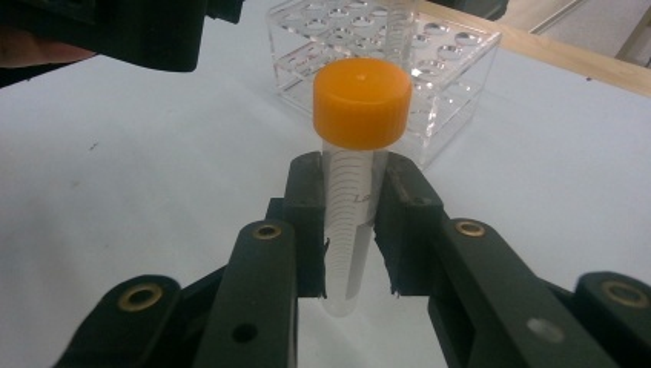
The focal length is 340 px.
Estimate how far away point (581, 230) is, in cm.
20.6
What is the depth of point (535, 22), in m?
1.864
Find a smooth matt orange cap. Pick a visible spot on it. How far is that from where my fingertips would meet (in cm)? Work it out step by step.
Where the fingertips would meet: at (351, 203), depth ≈ 11.2 cm
Smooth matt orange cap: at (363, 86), depth ≈ 6.0 cm
Ahead = object depth - fingertip depth = 6.0 - 11.2 = -5.2 cm
Right of the fingertips ≈ -0.2 cm
Down from the fingertips ≈ -2.4 cm
Straight-line distance = sqrt(ahead^2 + right^2 + down^2) = sqrt((-5.2)^2 + (-0.2)^2 + (-2.4)^2) = 5.7 cm
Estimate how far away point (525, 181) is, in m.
0.233
